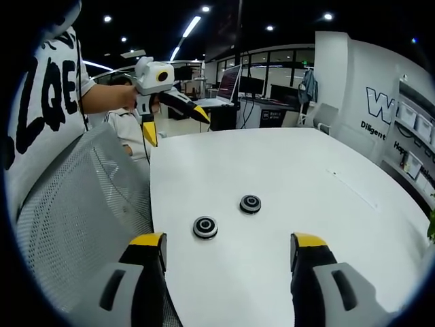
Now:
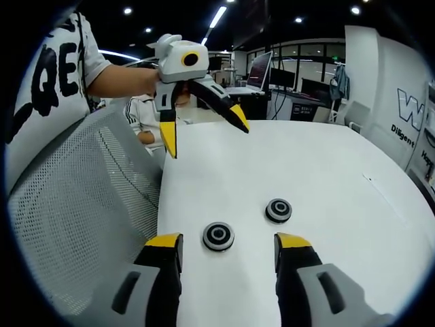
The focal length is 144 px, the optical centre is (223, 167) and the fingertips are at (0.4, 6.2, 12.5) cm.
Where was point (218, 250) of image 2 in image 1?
[206, 237]
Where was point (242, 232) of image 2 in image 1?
[223, 223]
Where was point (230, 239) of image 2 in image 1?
[214, 228]
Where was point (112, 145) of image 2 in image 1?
[107, 158]
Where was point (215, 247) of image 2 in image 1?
[203, 235]
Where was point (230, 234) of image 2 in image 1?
[214, 224]
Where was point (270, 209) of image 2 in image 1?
[243, 203]
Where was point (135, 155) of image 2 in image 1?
[124, 167]
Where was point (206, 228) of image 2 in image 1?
[196, 221]
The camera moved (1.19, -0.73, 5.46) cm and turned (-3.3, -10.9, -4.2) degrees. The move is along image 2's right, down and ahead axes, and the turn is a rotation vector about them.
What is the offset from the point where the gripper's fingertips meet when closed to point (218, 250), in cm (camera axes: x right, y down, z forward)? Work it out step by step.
Same point in image 1: (206, 237)
Lens distortion: too large to triangulate
Depth ≈ 16.4 cm
Right of the camera ≈ -0.7 cm
Down from the camera ≈ 10.7 cm
From the fingertips = (right, down, depth) - fingertips = (-0.7, 10.7, 16.4) - (0.4, 6.2, 12.5) = (-1.1, 4.5, 3.9) cm
Between the fingers? no
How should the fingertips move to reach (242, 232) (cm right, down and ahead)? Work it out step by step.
Same point in image 1: (223, 223)
Lens distortion: too large to triangulate
Depth ≈ 19.6 cm
Right of the camera ≈ 2.8 cm
Down from the camera ≈ 9.6 cm
From the fingertips = (right, down, depth) - fingertips = (2.8, 9.6, 19.6) - (0.4, 6.2, 12.5) = (2.4, 3.4, 7.1) cm
Between the fingers? no
